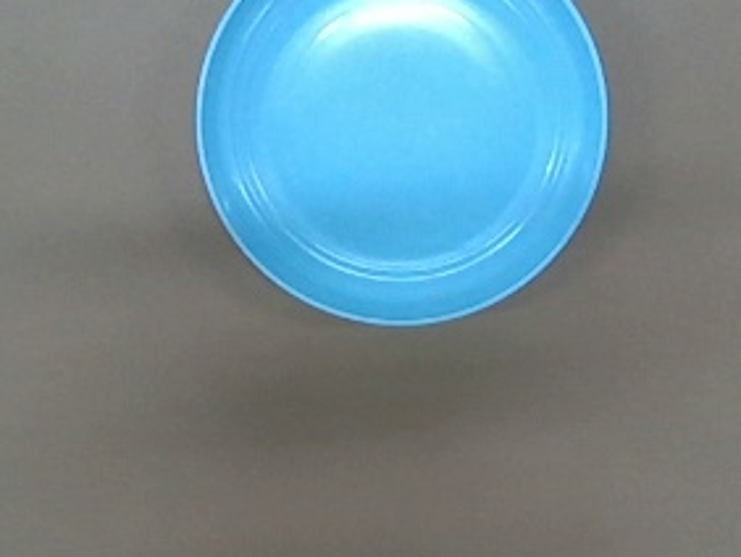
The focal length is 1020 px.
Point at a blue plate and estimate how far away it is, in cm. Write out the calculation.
Location: (405, 90)
Edges: (198, 120), (605, 120)
Size in the image = 605 - 198 = 407 px
Physical size ≈ 19.5 cm
Depth = focal length * physical size / size in the image = 1020 * 19.5 / 407 = 48.9 cm
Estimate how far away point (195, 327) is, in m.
0.54
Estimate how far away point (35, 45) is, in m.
0.50
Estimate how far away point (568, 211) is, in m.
0.50
